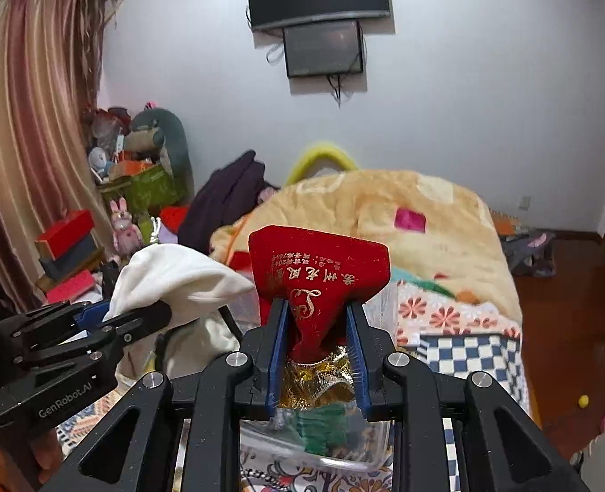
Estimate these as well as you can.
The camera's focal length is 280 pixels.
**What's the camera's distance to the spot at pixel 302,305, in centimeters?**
It's 10.9 centimeters away.

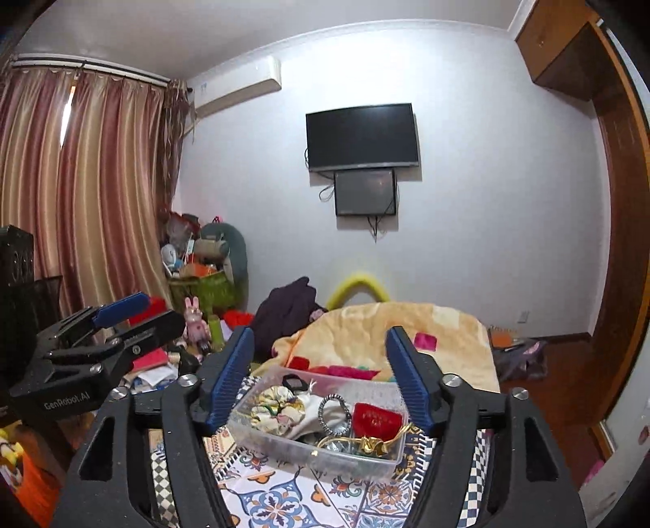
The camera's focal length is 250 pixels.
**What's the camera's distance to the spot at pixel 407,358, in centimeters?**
It's 9.4 centimeters away.

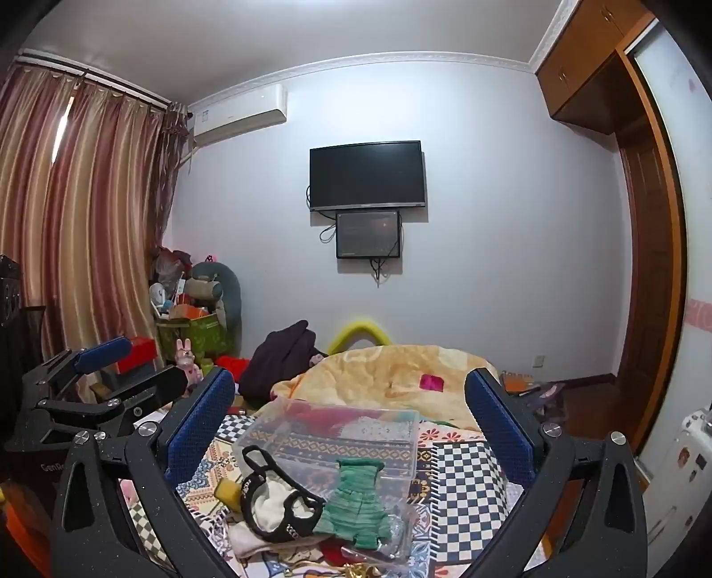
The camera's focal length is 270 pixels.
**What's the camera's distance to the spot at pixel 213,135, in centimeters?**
It's 179.7 centimeters away.

